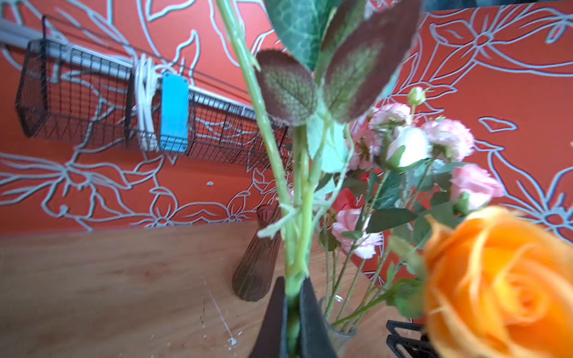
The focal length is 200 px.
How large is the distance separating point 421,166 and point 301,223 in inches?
11.88

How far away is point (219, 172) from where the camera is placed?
0.675 metres

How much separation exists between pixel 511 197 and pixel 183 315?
880mm

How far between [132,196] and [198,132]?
0.243m

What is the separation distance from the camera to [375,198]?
0.290 metres

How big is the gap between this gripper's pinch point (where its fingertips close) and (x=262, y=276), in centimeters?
45.1

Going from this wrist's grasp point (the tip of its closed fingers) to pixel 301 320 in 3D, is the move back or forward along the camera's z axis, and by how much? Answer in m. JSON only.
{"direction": "back", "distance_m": 0.028}

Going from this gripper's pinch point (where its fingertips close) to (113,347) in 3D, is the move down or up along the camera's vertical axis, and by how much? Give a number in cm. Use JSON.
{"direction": "down", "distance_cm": 22.8}

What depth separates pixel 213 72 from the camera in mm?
527

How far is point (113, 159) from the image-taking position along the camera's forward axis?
0.497 m

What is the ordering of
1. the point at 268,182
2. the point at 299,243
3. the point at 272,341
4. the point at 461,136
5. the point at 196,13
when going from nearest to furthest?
the point at 272,341, the point at 299,243, the point at 461,136, the point at 196,13, the point at 268,182

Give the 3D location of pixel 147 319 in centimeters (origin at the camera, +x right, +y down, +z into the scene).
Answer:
(-28.3, 27.1, 39.4)

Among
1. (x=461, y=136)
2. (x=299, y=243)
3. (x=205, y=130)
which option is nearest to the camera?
(x=299, y=243)

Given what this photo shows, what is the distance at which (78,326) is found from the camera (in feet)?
1.145

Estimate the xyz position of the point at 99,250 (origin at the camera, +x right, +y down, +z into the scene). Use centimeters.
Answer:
(-45.6, 17.4, 47.5)

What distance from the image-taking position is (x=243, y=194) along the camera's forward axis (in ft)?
2.505

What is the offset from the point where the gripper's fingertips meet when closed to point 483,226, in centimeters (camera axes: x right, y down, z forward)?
(9.5, -2.6, 0.4)

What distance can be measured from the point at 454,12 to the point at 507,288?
951 millimetres

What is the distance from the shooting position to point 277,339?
0.202ft

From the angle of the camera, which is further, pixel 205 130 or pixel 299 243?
pixel 205 130

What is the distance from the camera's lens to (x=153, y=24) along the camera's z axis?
425 mm

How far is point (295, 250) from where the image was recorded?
0.083 metres

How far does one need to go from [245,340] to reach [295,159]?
493 millimetres

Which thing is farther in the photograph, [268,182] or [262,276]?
[268,182]

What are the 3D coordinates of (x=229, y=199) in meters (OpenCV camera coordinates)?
(-0.227, 0.094, 0.741)

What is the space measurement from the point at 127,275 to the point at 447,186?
64.6cm

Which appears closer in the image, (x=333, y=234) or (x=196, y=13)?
(x=333, y=234)
